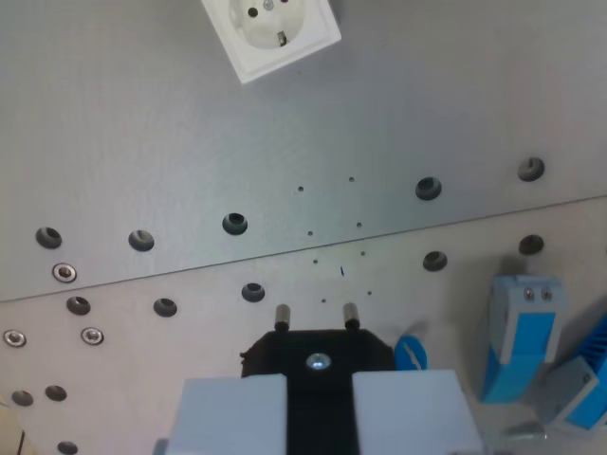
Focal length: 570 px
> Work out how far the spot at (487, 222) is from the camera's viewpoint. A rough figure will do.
approximately 17 inches
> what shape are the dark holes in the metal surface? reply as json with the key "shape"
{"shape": "round"}
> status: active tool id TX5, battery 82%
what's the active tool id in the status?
the active tool id is TX5.
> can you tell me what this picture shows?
a view down onto metal plates with drilled holes, with a white power socket at the top, a black and white gripper at the bottom, and some blue and grey parts on the right.
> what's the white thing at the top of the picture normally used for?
plugging in electrical devices
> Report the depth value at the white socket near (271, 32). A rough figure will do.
approximately 13 inches
